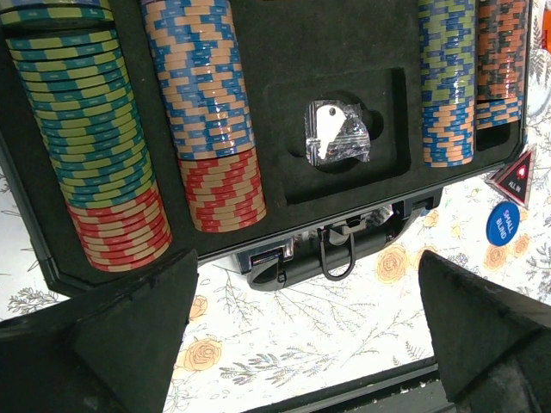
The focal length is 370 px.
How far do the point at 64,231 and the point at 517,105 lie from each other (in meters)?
0.29

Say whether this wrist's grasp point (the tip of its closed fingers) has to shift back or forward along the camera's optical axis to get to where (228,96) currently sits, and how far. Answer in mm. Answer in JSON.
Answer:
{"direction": "forward", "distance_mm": 22}

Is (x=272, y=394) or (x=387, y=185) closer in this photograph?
(x=387, y=185)

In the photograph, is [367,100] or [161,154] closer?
[161,154]

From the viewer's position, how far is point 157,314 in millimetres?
115

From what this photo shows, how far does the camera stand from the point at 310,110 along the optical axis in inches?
8.79

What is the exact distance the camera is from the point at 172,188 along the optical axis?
188mm

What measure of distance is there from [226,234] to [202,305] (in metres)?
0.09

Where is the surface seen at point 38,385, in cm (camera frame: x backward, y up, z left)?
(-6.8, -3.1, 4.1)

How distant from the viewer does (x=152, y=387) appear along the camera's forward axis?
0.11 m

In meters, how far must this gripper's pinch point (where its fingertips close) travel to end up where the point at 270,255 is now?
0.08

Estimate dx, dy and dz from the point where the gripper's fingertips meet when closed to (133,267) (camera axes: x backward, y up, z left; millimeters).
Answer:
(-27, -8, 77)

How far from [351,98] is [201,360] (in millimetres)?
213

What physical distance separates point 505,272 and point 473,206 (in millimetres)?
109

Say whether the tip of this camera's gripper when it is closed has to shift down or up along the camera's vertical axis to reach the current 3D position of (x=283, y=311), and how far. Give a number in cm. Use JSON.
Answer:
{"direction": "down", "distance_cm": 6.3}

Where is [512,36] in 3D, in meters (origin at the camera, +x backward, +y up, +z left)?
(-0.228, 0.112, -0.156)

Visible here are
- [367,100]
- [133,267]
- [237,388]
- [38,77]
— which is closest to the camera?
[38,77]

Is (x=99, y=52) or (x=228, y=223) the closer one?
(x=99, y=52)

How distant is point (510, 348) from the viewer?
0.07 m

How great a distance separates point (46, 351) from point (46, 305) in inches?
7.36

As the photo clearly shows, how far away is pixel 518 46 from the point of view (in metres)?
0.23

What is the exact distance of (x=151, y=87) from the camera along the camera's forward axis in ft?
0.57

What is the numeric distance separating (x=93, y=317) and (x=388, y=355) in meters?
0.33

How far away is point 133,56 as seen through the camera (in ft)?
0.55

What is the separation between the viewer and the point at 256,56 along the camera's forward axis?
0.610 ft

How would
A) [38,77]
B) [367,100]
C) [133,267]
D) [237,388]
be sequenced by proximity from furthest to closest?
1. [237,388]
2. [367,100]
3. [133,267]
4. [38,77]

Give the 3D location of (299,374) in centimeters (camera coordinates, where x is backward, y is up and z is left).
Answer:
(-31.4, -14.4, -2.1)
